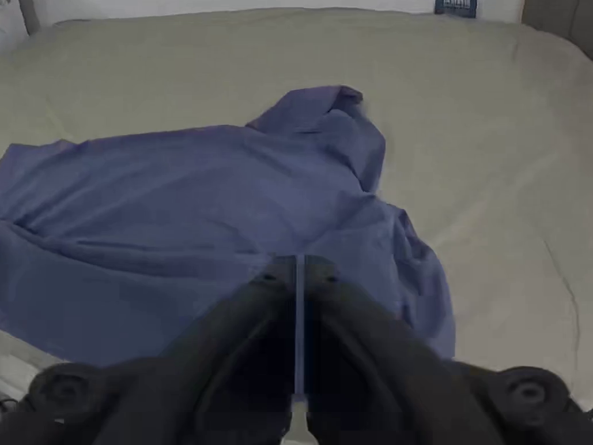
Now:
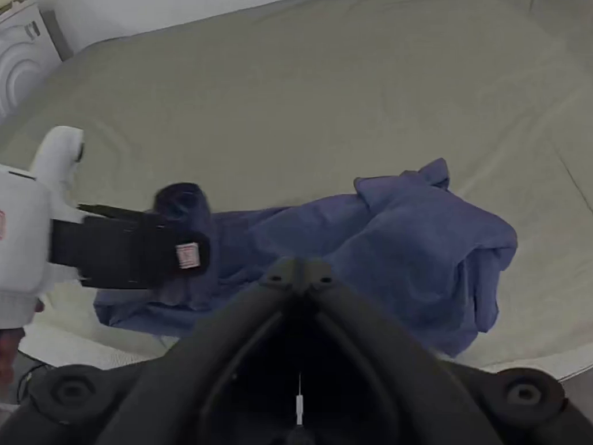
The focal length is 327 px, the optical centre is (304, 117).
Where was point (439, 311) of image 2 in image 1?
hidden
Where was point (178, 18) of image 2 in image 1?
[152, 10]
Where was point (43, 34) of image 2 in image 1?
[13, 2]
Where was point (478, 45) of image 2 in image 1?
[458, 87]
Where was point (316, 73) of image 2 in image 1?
[286, 92]
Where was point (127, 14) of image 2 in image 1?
out of view
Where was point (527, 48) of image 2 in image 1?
[508, 98]
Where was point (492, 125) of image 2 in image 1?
[467, 177]
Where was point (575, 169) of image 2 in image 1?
[549, 234]
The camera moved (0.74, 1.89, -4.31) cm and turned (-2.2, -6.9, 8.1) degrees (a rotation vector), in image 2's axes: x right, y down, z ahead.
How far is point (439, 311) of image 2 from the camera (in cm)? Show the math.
Same point in image 1: hidden, so can't triangulate
Depth ≈ 20.0 cm
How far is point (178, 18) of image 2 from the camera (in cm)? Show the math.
Same point in image 1: (152, 10)
Lens distortion: too large to triangulate
Depth ≈ 133.1 cm
